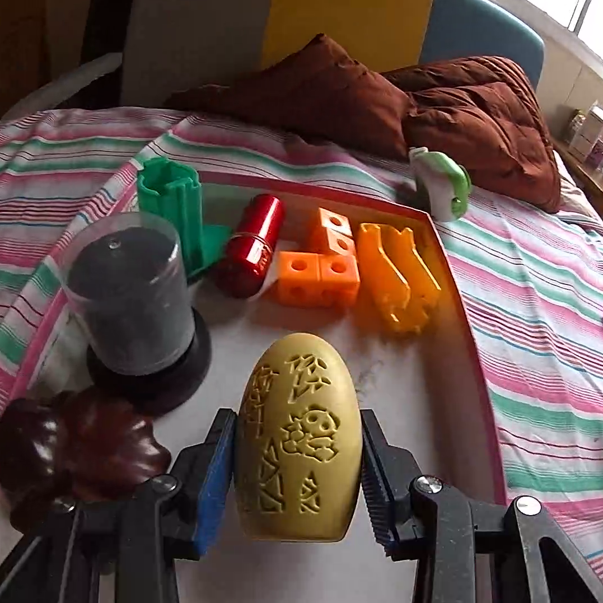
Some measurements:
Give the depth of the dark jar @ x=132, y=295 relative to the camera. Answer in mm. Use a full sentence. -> The depth of the dark jar @ x=132, y=295 is 93 mm.
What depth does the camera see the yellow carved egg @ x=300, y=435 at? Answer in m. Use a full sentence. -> The distance between the lens and the yellow carved egg @ x=300, y=435 is 0.093 m.
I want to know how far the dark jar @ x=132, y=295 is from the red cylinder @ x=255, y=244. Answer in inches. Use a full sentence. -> The Euclidean distance from the dark jar @ x=132, y=295 to the red cylinder @ x=255, y=244 measures 3.3 in.
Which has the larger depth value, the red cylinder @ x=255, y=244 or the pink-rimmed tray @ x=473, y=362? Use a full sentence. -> Of the red cylinder @ x=255, y=244 and the pink-rimmed tray @ x=473, y=362, the more remote from the camera is the red cylinder.
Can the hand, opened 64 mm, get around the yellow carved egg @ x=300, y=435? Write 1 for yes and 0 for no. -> 1
